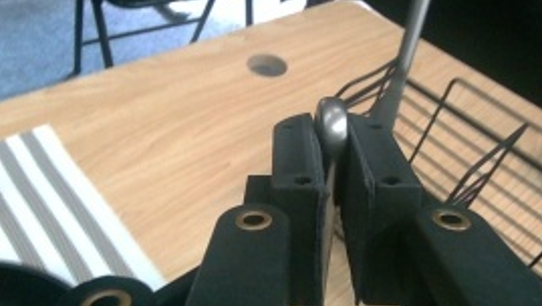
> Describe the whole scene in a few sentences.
A light wooden table with a round hole in its top fills most of the view, and a black gripper reaches in from the bottom with a metal object between its jaws. A dark wire basket or rack sits on the right and a striped cloth or mat lies on the left. Beyond the table, the dark legs of a chair stand on a blue-grey floor.
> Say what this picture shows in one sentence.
A black gripper holds a slim metal object above a wooden table, next to a wire rack or basket.
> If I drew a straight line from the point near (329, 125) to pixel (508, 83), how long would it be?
They're about 145.6 cm apart.
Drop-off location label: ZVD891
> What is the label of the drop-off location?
ZVD891
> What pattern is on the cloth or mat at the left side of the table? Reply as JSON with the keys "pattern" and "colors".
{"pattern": "stripes", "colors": ["white", "grey"]}
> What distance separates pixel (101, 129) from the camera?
42.2 cm.
